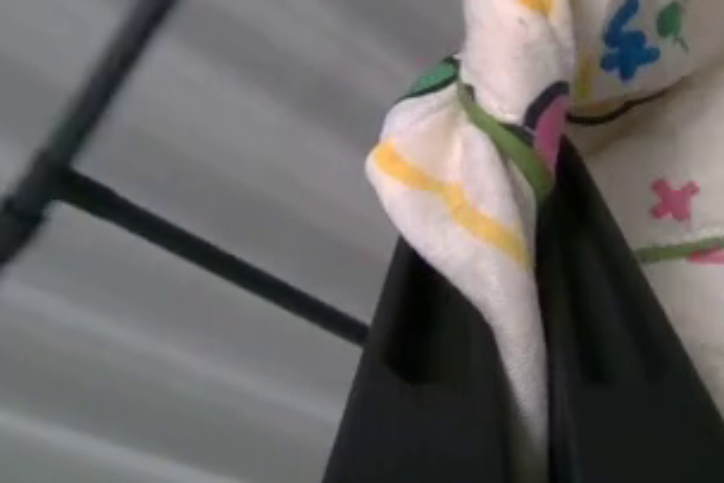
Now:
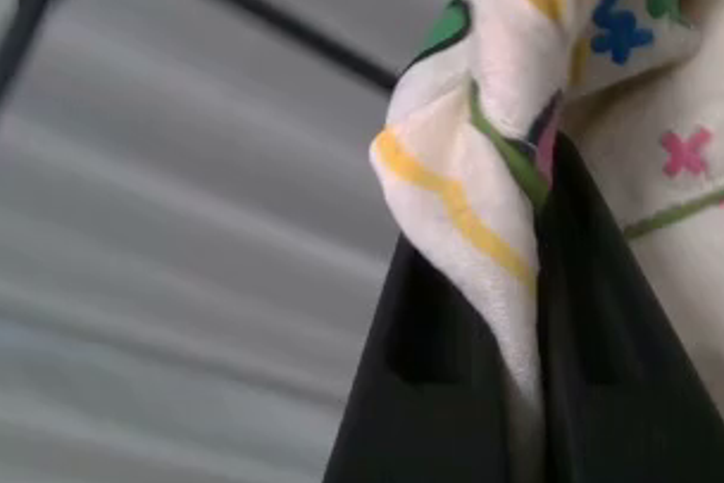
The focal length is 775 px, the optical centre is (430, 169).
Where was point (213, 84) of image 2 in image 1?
[160, 333]
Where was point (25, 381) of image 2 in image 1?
out of view
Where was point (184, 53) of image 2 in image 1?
[133, 304]
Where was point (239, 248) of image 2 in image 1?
out of view
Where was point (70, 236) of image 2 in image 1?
out of view
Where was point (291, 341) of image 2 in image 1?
out of view
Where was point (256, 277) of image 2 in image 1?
out of view
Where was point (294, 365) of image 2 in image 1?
out of view
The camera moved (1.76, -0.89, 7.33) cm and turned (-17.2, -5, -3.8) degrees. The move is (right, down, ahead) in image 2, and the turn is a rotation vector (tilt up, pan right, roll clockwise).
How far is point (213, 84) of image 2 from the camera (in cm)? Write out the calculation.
Match in image 1: (160, 333)
Lens distortion: small
Corrected for the turn = (160, 333) rotated by (17.2, 5, 3.8) degrees = (235, 81)
Parallax in x = 235 - 213 = 22 px
Pixels from centre = 235 - 430 = -195 px
Depth = (focal length * move right - pixels from centre * move ahead) / parallax = (775 * 1.76 - (-195) * 7.33) / 22 = (1364 - (-1429.35)) / 22 = 2793.35 / 22 = 127.0 cm
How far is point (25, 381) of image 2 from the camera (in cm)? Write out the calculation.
Match in image 1: out of view, so can't triangulate
Depth by eye ~ 150.6 cm
